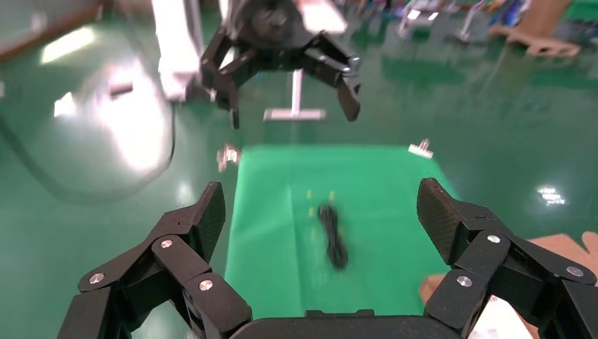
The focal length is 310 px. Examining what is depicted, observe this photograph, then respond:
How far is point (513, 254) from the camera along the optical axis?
10.0 centimetres

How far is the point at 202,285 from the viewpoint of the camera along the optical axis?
81 mm

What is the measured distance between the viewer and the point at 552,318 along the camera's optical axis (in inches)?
3.36

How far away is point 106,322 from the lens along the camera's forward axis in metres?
0.07

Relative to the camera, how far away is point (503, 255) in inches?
3.57

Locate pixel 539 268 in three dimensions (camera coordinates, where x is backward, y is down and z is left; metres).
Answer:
(-0.091, 0.028, -0.071)

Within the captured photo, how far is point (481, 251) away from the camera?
0.09 meters

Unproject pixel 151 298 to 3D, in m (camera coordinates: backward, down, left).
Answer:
(-0.096, 0.039, 0.047)

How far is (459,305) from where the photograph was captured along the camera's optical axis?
0.239 feet

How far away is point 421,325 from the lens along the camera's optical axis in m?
0.07

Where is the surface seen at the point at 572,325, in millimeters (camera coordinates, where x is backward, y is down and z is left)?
(-78, 39, -69)

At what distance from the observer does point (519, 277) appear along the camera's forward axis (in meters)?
0.09
